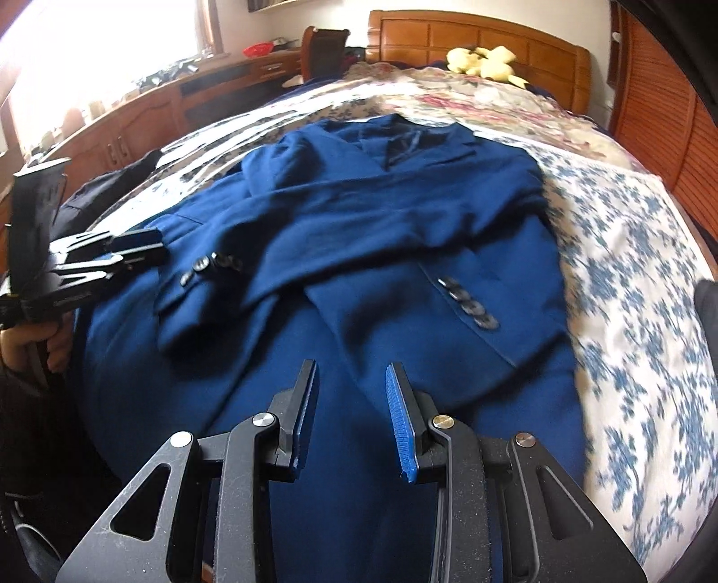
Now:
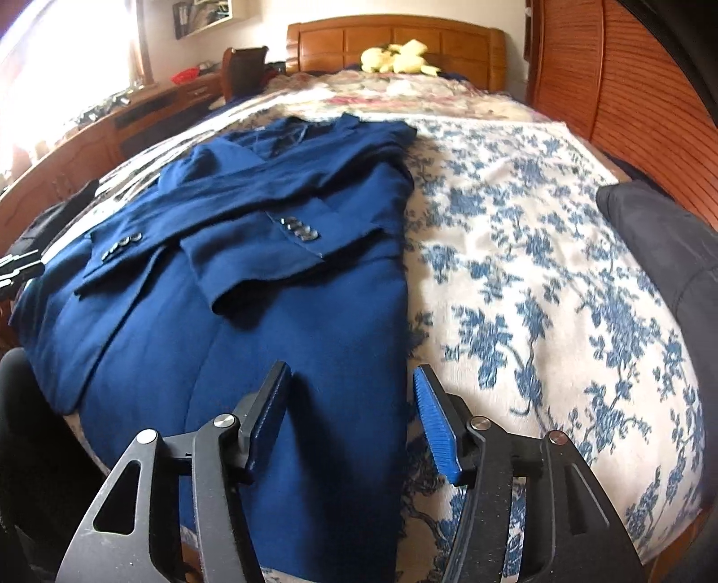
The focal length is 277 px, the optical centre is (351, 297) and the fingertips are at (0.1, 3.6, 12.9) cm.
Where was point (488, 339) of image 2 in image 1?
[623, 463]
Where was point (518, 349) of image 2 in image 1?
[638, 472]
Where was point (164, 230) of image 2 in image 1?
[277, 263]
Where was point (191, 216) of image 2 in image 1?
[313, 248]
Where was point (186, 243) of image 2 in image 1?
[320, 298]
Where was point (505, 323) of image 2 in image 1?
[633, 444]
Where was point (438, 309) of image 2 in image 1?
[597, 431]
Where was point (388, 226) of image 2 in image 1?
[558, 318]
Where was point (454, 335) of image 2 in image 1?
[605, 461]
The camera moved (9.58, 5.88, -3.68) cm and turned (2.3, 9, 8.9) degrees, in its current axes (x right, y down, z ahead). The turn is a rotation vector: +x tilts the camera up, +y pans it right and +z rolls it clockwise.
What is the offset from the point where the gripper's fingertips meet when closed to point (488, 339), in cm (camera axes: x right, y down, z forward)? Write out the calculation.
Same point in image 1: (623, 463)
Lens distortion: too large to triangulate
Estimated depth ≈ 14.3 cm
Right of the camera ≈ 7.8 cm
Down from the camera ≈ 2.4 cm
From the fingertips = (right, down, depth) - fingertips = (7.8, 2.4, 14.3) - (0.1, 3.6, 12.9) = (7.7, -1.2, 1.4) cm
Between the fingers? no
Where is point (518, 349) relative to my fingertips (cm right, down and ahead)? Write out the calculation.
Same point in image 1: (638, 472)
Lens distortion: too large to triangulate
Estimated depth ≈ 13.5 cm
Right of the camera ≈ 9.5 cm
Down from the camera ≈ 3.0 cm
From the fingertips = (right, down, depth) - fingertips = (9.5, 3.0, 13.5) - (0.1, 3.6, 12.9) = (9.4, -0.6, 0.6) cm
Between the fingers? no
